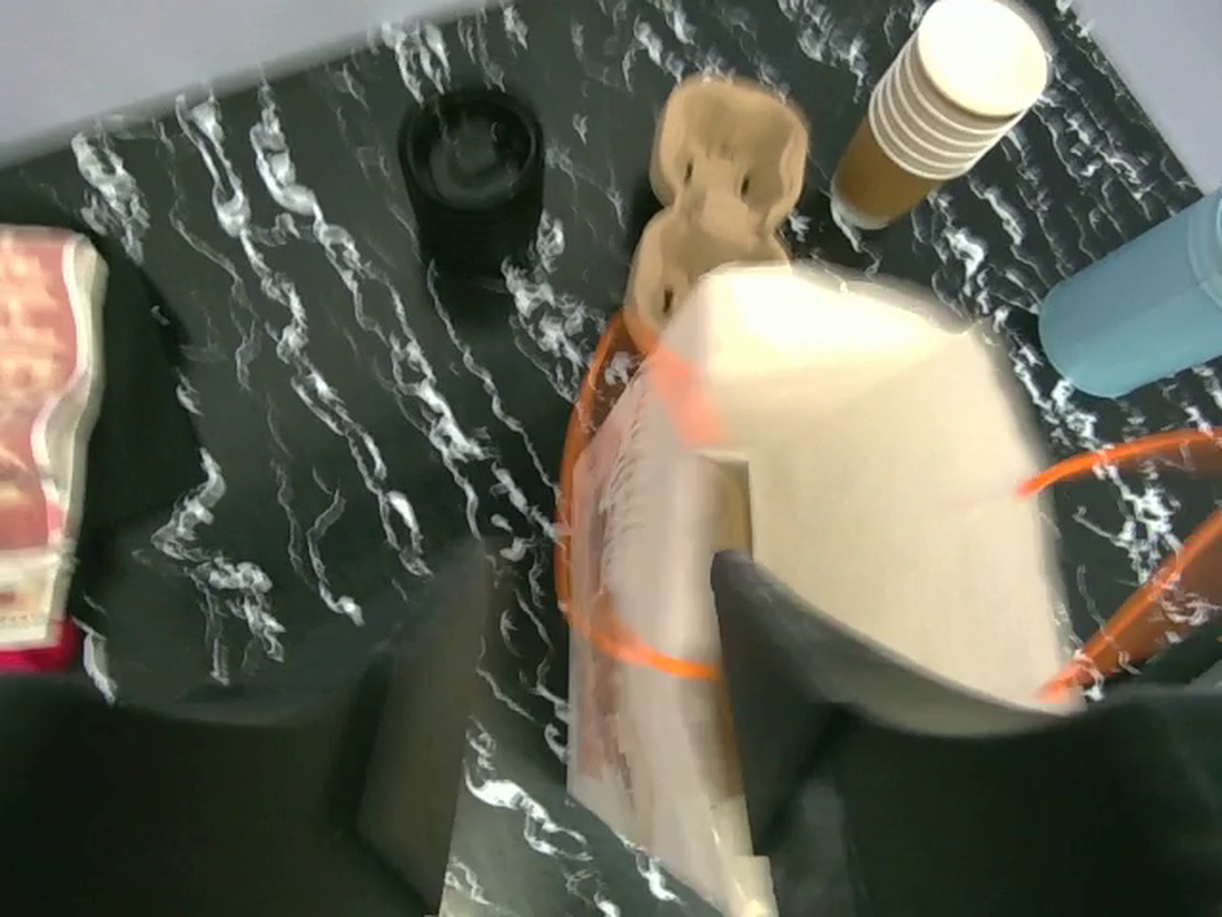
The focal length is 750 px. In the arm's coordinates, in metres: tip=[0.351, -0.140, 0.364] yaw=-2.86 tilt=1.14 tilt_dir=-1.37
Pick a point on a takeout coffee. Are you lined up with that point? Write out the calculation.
Takeout coffee: at (468, 161)
Where the gripper would land if lowered straight down: (513, 633)
Error right in the picture ≈ -0.047 m
Error up in the picture ≈ 0.288 m
Picture right, in the arm's axes = (cos(yaw), sin(yaw)) = (cos(-2.86), sin(-2.86)) = (-0.961, -0.278)
Picture up, in the arm's axes = (-sin(yaw), cos(yaw)) = (0.278, -0.961)
Move = error right × picture right + error up × picture up = -0.047 × (-0.961, -0.278) + 0.288 × (0.278, -0.961) = (0.125, -0.264) m
New position = tip + move = (0.351, -0.140) + (0.125, -0.264) = (0.476, -0.404) m
Distance to move = √(0.125² + (-0.264)²) = 0.292 m
Lined up (within 0.02 m)? 0.292 ≥ 0.02, so no
